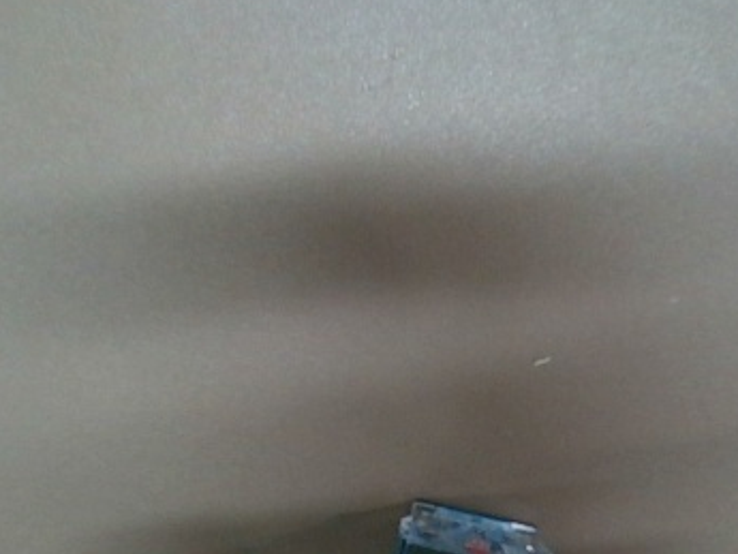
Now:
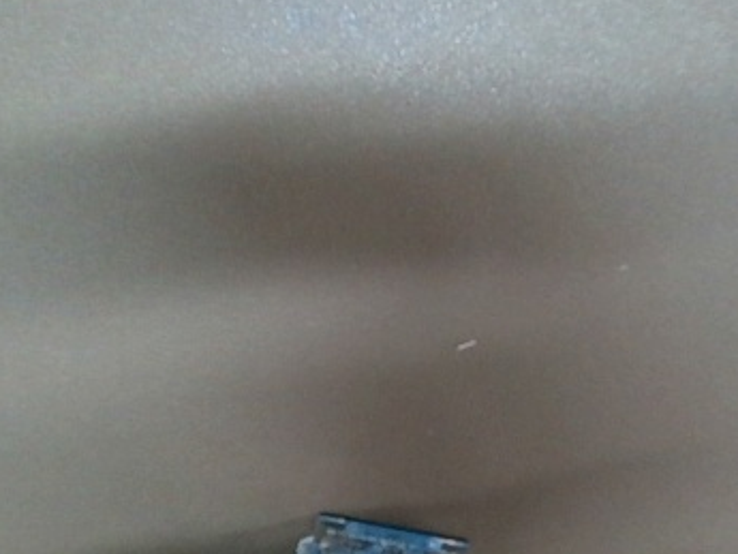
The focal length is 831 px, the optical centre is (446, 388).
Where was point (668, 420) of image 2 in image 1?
[707, 427]
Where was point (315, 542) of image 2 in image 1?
[413, 521]
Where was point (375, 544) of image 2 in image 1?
[462, 525]
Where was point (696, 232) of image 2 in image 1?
[733, 271]
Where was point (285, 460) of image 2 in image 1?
[388, 453]
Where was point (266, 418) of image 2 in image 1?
[374, 417]
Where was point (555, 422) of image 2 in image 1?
[613, 426]
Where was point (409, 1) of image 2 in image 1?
[507, 84]
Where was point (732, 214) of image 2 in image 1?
out of view
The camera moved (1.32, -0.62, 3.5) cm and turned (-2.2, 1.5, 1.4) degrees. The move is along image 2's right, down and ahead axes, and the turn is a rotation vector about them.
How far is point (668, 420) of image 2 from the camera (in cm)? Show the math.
Same point in image 1: (707, 427)
Lens distortion: small
Without the rotation = (707, 427) rotated by (2.2, -1.5, -1.4) degrees = (684, 389)
Parallax in y = 389 - 420 = -31 px
Pixels from centre = 389 - 388 = 1 px
Depth = (focal length * move down - pixels from centre * move ahead) / parallax = (831 * (-0.62) - 1 * 3.5) / (-31) = (-515.22 - 3.5) / (-31) = -518.72 / (-31) = 16.7 cm
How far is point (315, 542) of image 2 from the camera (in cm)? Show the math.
Same point in image 1: (413, 521)
Lens distortion: small
Without the rotation = (413, 521) rotated by (2.2, -1.5, -1.4) degrees = (394, 490)
Parallax in x = 394 - 315 = 79 px
Pixels from centre = 394 - 446 = -52 px
Depth = (focal length * move right - pixels from centre * move ahead) / parallax = (831 * 1.32 - (-52) * 3.5) / 79 = (1096.92 - (-182)) / 79 = 1278.92 / 79 = 16.2 cm
